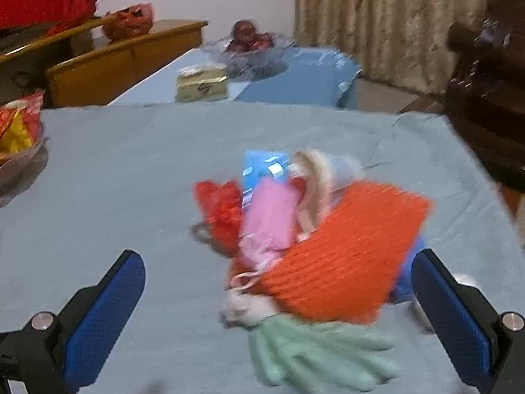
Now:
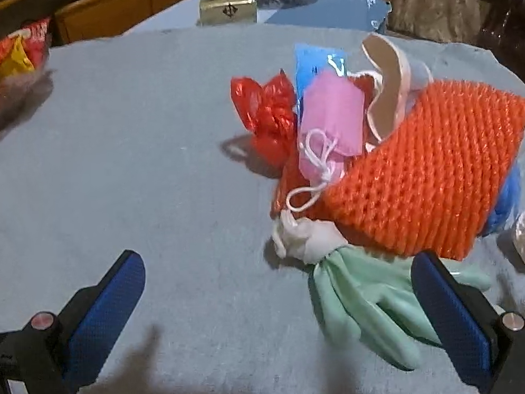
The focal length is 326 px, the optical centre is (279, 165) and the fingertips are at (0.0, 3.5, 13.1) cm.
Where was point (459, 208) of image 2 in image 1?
[363, 288]
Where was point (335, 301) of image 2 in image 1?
[266, 354]
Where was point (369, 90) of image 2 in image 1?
[302, 190]
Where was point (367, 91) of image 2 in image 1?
[301, 191]
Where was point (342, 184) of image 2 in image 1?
[271, 271]
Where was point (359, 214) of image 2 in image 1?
[283, 293]
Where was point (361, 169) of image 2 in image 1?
[287, 259]
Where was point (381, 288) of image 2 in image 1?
[300, 346]
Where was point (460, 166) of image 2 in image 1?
[363, 257]
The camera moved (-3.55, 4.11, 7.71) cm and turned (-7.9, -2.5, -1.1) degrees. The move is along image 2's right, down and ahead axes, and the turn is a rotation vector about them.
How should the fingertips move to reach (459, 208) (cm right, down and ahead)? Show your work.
Match in image 1: (363, 288)
Lens distortion: too large to triangulate
Depth ≈ 17.8 cm
Right of the camera ≈ 11.2 cm
Down from the camera ≈ 2.7 cm
Offset = (right, down, depth) − fingertips = (11.2, 2.7, 17.8) − (0.0, 3.5, 13.1) = (11.2, -0.8, 4.7) cm
Between the fingers? no
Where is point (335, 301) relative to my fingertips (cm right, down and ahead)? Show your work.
Match in image 1: (266, 354)
Lens distortion: too large to triangulate
Depth ≈ 17.8 cm
Right of the camera ≈ 3.3 cm
Down from the camera ≈ 8.1 cm
Offset = (right, down, depth) − fingertips = (3.3, 8.1, 17.8) − (0.0, 3.5, 13.1) = (3.3, 4.6, 4.7) cm
Between the fingers? no
